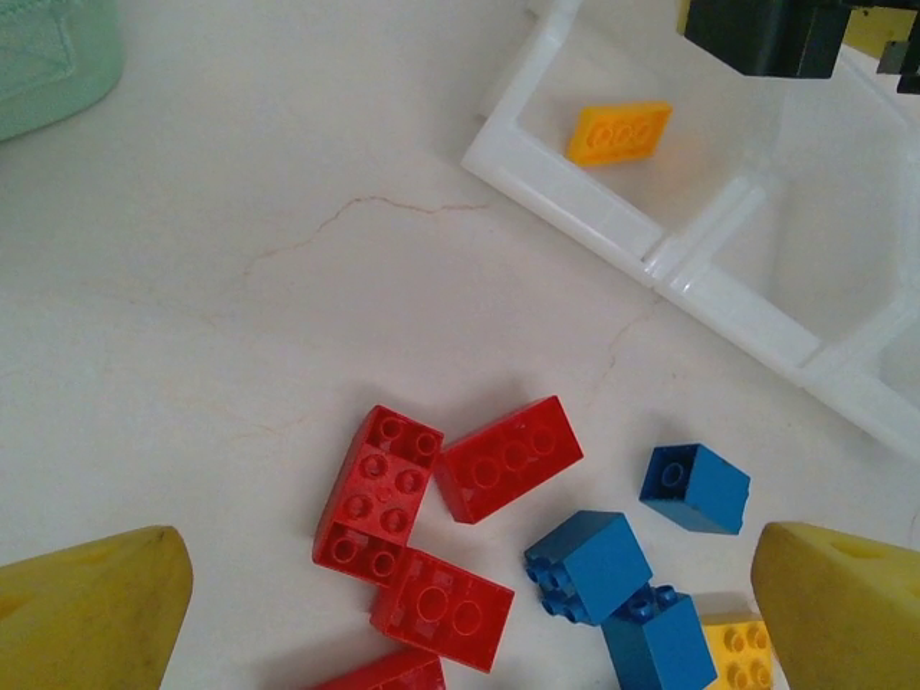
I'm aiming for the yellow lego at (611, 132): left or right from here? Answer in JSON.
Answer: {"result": "right"}
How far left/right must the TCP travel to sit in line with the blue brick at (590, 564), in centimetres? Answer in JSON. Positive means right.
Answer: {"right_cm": 5.2}
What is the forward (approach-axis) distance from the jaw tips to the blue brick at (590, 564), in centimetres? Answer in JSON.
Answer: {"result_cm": 10.5}
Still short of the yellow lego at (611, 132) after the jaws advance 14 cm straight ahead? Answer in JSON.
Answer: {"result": true}
